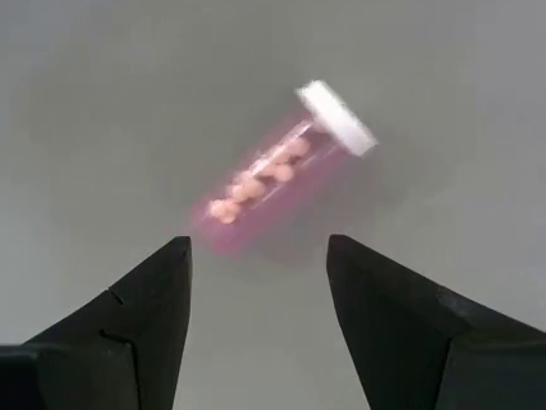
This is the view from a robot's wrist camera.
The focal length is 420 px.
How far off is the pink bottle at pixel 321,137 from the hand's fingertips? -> roughly 2.3 in
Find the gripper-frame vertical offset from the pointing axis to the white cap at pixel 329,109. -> 1.2 in up
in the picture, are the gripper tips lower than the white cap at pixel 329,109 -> yes
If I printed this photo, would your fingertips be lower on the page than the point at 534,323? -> no
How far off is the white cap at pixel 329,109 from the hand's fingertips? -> roughly 2.5 in
